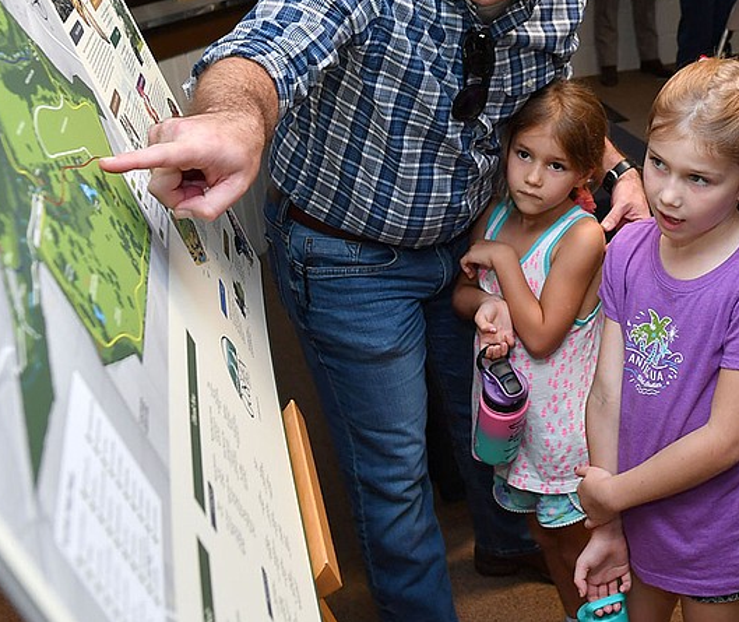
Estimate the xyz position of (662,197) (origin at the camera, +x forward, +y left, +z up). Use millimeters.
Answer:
(1350, -374, 145)

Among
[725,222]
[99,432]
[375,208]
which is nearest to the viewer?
[99,432]

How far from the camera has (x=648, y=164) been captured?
1.40 metres

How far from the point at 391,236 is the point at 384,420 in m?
0.31

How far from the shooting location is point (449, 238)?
182cm

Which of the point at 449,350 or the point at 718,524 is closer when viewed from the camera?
the point at 718,524

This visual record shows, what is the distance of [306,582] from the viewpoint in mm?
1005

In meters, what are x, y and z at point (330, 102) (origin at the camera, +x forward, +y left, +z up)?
(1.62, 0.06, 0.33)

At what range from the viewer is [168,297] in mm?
953

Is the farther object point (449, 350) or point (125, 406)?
point (449, 350)

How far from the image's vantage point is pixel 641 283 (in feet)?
4.75

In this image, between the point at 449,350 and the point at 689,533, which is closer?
the point at 689,533

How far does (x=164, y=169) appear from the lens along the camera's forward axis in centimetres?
96

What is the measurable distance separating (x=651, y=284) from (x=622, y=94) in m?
5.38

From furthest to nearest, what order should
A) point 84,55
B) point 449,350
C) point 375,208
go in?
1. point 449,350
2. point 375,208
3. point 84,55

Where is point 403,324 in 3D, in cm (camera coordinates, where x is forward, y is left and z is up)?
(177, -6, -2)

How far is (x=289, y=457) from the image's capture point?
4.17 ft

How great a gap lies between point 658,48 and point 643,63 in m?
0.17

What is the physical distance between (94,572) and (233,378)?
0.58 meters

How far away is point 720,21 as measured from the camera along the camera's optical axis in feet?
18.6

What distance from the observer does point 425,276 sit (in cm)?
181

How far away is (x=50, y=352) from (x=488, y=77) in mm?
1176

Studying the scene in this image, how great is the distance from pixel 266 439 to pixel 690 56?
200 inches
